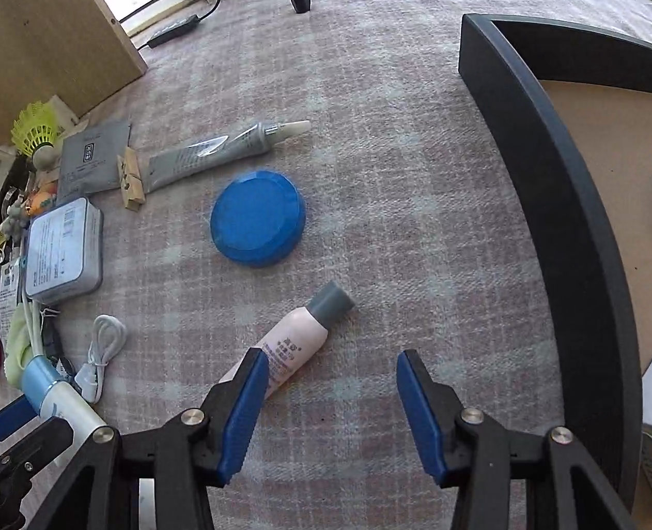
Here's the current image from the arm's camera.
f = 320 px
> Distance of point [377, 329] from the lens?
13.6 cm
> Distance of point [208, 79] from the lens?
20.9 cm
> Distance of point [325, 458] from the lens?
12.6 cm
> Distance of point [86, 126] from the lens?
22.0 cm
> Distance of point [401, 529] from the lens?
10.9 cm
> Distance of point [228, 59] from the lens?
21.2 cm
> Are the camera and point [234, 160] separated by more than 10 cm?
yep
